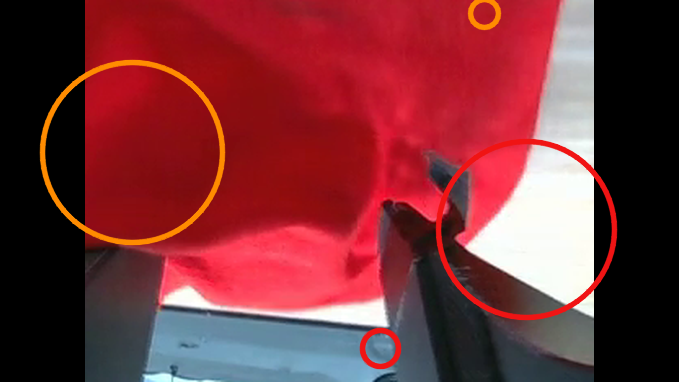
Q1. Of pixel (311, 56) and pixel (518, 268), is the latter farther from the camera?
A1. Yes.

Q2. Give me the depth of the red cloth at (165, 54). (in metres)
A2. 0.115 meters, roughly.

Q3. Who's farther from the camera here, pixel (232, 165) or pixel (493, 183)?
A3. That's pixel (493, 183).

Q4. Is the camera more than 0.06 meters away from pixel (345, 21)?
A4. Yes.

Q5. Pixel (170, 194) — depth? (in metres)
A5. 0.115 meters.

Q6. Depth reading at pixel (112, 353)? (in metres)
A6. The depth is 0.104 meters.

